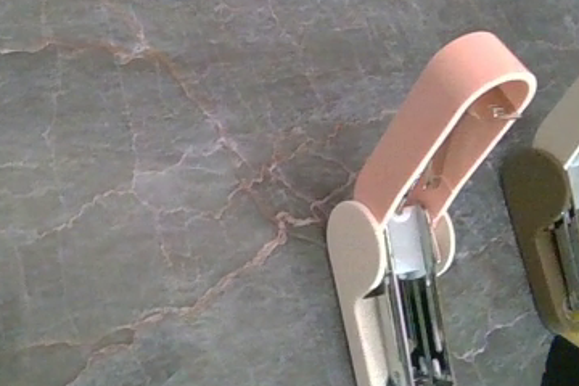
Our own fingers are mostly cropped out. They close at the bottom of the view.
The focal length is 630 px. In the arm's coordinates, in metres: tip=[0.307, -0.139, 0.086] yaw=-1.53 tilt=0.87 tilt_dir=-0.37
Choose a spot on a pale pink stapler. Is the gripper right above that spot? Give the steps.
Pale pink stapler: pixel (388, 237)
Where the gripper would land: (115, 362)
Offset right in the image ≈ 0.067 m
Offset up in the image ≈ 0.031 m
Image right, in the arm's axes = (cos(yaw), sin(yaw)) = (cos(-1.53), sin(-1.53)) = (0.041, -0.999)
Image up, in the arm's axes = (-sin(yaw), cos(yaw)) = (0.999, 0.041)
Move = offset right × image right + offset up × image up = 0.067 × (0.041, -0.999) + 0.031 × (0.999, 0.041) = (0.034, -0.066) m
New position = tip + move = (0.307, -0.139) + (0.034, -0.066) = (0.341, -0.205) m
Distance to move = √(0.034² + (-0.066)²) = 0.074 m
Lined up (within 0.02 m)? 0.074 ≥ 0.02, so no
